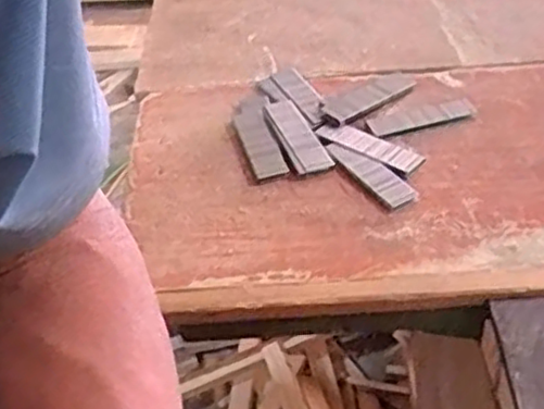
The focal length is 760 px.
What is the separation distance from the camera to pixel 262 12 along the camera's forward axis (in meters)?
0.790

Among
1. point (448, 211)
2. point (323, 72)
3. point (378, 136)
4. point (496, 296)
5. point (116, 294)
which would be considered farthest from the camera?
point (323, 72)

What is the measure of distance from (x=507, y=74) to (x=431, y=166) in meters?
0.139

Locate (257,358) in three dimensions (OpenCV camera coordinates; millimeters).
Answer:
(-23, 255, 1263)

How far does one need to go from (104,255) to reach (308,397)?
0.995m

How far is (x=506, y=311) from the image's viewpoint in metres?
0.465

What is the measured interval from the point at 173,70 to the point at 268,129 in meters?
0.144

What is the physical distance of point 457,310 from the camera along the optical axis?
48.5 cm

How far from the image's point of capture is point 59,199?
0.938 feet

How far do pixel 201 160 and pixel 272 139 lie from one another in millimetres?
58

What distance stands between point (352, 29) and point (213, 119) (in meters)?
0.190

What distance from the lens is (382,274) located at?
486 millimetres

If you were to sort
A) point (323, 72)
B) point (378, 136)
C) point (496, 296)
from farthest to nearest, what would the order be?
point (323, 72)
point (378, 136)
point (496, 296)

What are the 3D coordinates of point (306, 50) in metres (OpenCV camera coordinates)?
(0.033, -0.147, 0.731)

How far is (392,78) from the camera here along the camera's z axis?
664mm

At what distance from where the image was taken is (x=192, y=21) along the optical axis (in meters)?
0.800

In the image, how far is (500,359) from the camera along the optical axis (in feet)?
1.490

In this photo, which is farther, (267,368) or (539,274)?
(267,368)

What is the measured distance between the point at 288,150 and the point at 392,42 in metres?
0.188

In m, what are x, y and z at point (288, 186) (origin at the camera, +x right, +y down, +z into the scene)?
(0.012, -0.013, 0.563)

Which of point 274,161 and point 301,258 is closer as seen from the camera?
point 301,258

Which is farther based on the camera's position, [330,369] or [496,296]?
[330,369]

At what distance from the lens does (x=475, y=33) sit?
2.425 feet
